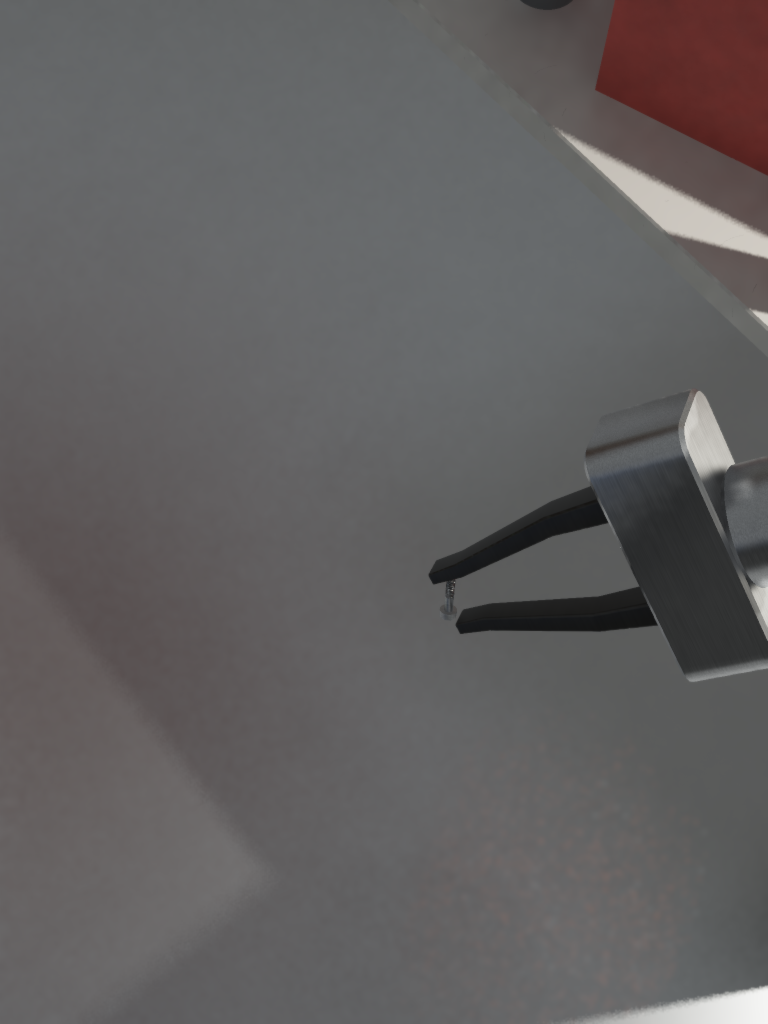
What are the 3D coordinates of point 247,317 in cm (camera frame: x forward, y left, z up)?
(185.5, 17.5, 24.9)

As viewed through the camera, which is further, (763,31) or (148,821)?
(148,821)

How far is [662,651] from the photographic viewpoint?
5.507 feet

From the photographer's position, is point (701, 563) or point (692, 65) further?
point (692, 65)

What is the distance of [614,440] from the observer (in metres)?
0.68

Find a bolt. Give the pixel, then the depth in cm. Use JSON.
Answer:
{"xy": [448, 608], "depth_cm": 78.9}

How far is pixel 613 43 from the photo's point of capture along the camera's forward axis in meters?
1.13

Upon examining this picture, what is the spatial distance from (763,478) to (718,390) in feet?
3.89

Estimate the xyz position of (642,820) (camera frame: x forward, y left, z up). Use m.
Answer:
(1.596, -0.285, -0.340)

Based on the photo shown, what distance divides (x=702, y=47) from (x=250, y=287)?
0.90m

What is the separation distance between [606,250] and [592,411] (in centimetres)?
24.4

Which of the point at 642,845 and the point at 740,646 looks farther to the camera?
the point at 642,845

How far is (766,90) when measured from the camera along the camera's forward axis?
1.08 m

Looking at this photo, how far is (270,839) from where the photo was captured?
1.58 m

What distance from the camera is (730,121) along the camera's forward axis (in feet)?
3.69

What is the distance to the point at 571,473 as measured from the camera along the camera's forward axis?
69.76 inches

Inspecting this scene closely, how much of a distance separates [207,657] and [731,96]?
0.88m

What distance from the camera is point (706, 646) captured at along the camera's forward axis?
2.336 feet
